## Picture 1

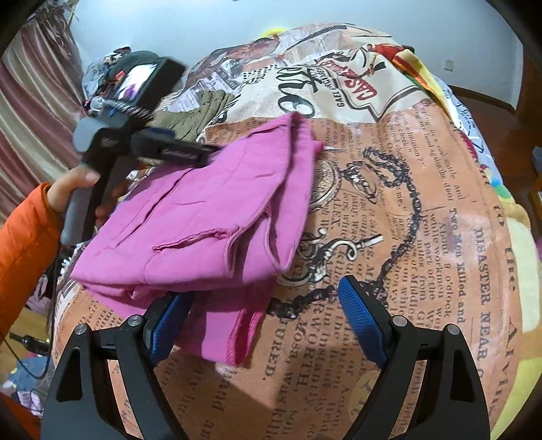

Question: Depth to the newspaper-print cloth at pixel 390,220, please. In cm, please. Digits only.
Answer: 17.1

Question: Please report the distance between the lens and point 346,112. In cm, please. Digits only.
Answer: 27.0

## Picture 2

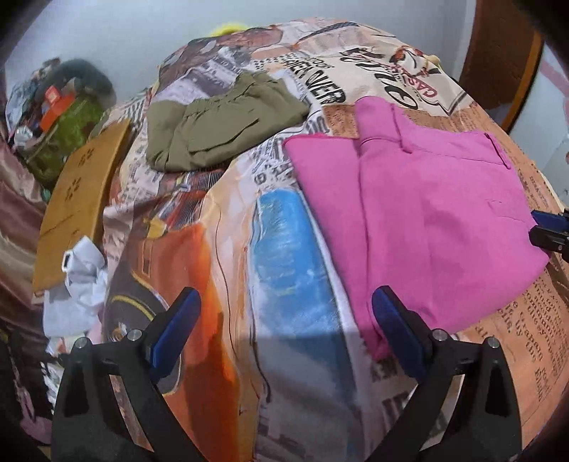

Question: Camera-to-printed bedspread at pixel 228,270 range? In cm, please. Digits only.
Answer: 16.6

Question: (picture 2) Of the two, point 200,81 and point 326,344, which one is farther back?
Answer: point 200,81

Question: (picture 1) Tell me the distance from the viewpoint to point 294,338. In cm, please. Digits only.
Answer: 10.6

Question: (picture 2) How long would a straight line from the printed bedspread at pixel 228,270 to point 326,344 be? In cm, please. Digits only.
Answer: 9.7

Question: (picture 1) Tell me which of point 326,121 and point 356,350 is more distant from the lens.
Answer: point 326,121

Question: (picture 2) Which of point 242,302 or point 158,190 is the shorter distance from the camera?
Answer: point 242,302

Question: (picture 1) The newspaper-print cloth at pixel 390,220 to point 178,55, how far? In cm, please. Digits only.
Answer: 184.1

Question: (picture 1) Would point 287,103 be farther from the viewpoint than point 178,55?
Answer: nope

